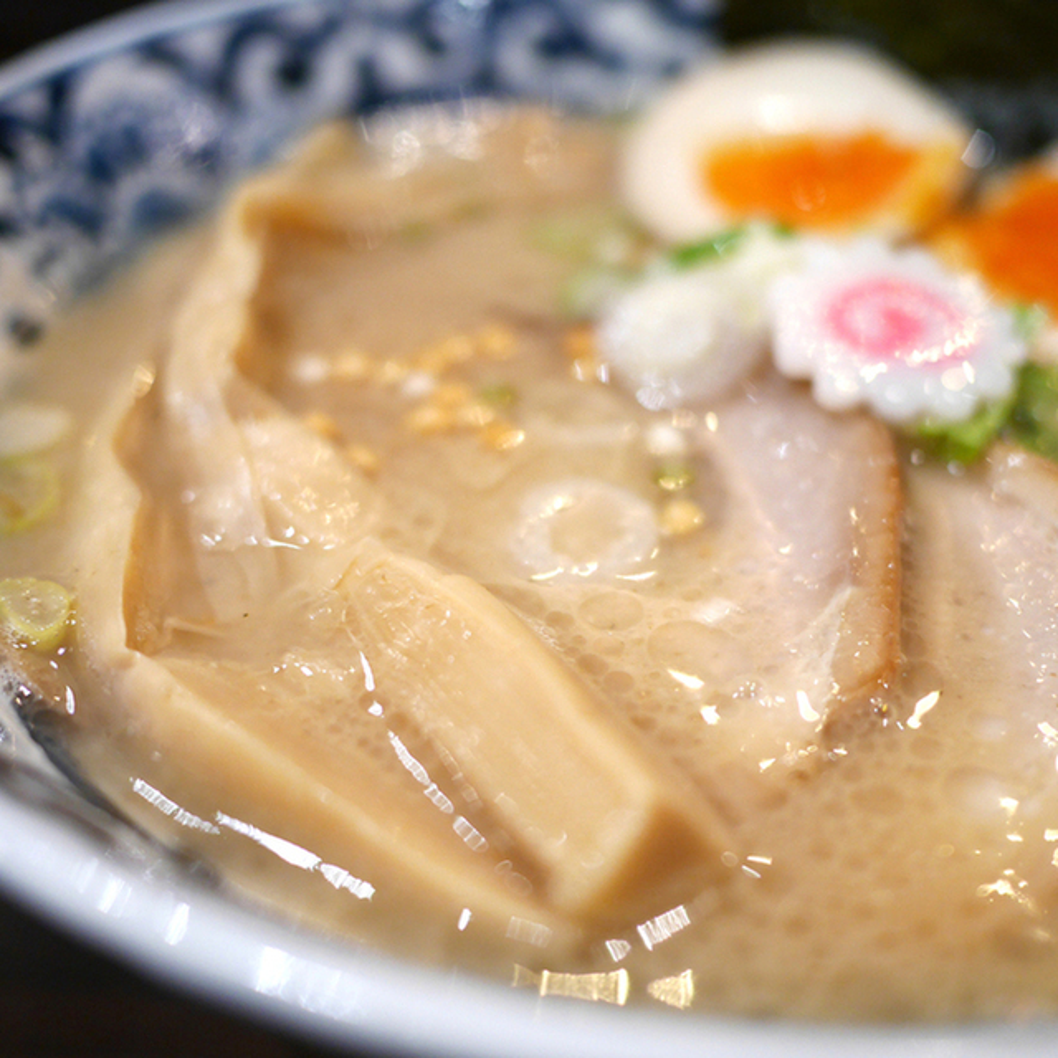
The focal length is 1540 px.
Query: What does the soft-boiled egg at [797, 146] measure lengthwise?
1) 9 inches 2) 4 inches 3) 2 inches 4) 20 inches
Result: 3) 2 inches
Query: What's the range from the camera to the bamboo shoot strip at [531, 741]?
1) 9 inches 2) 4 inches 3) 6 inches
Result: 3) 6 inches
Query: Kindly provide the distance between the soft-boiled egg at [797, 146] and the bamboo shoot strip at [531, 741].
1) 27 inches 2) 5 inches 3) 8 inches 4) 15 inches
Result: 2) 5 inches
